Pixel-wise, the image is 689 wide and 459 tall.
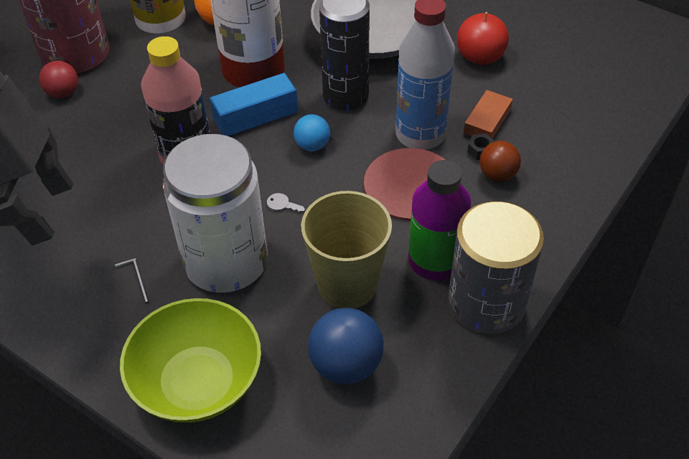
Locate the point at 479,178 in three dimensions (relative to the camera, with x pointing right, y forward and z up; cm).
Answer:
(14.5, 94.7, 5.4)

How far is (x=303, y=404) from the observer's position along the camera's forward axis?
30.76 inches

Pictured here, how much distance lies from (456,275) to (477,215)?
5.9cm

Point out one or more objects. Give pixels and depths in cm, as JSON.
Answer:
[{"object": "ball", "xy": [58, 79], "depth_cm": 100.4}, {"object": "jar", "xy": [216, 211], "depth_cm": 76.1}]

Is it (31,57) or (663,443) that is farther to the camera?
(663,443)

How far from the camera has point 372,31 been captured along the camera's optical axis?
43.32 inches

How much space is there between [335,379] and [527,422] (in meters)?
0.85

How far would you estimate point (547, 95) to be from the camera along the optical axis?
102.9 centimetres

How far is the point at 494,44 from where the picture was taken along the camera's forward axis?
1.02 meters

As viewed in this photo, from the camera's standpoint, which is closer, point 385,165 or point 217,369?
point 217,369

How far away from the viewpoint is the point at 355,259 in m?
0.77

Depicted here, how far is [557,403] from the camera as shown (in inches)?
60.73

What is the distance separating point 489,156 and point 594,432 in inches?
30.51

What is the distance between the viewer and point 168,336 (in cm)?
80.8

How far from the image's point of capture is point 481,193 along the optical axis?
93.4 centimetres

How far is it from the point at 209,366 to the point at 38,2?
0.46m

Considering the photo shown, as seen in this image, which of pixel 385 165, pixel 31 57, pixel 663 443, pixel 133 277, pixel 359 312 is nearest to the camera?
pixel 359 312

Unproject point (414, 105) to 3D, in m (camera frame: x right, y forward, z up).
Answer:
(0.073, 0.927, 0.130)
